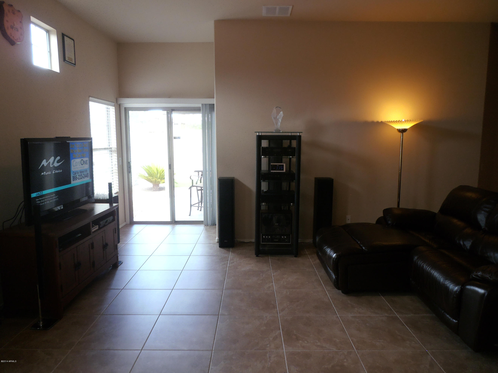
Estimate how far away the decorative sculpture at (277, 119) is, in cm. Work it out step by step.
Edges: (277, 106), (277, 131)
True size ≈ 32.3 cm
Size in pixels = 131 - 106 = 25 px
Focal length ≈ 350 px
Depth = focal length · true size / size in pixels = 350 · 32.3 / 25 = 452.2 cm
